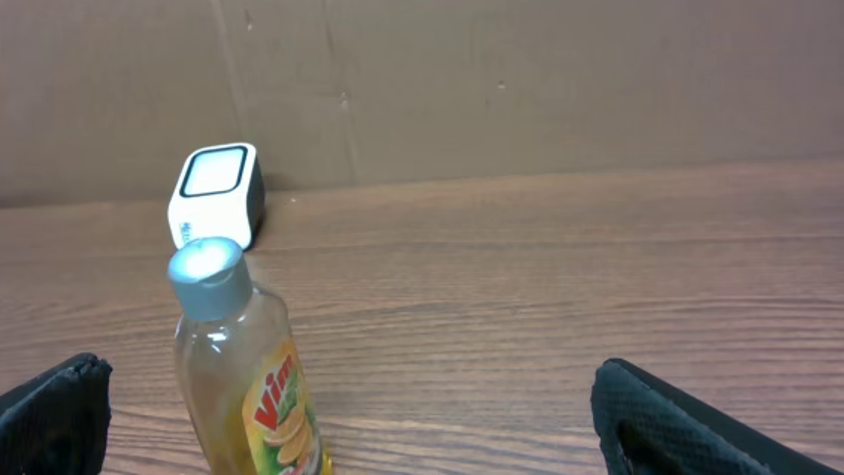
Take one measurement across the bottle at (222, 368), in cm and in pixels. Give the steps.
True size ~ 5.1 cm
Endpoints: (180, 381), (294, 347)
Apparent size = sqrt((294 - 180)**2 + (381 - 347)**2) = 119 px
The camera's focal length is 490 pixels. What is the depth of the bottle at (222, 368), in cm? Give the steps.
Depth = focal length * true size / apparent size = 490 * 5.1 / 119 = 21.0 cm
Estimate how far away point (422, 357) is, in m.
0.355
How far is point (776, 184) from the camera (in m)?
0.495
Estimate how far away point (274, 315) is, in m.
0.217
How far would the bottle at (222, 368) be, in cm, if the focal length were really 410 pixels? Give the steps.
Depth = focal length * true size / apparent size = 410 * 5.1 / 119 = 17.6 cm
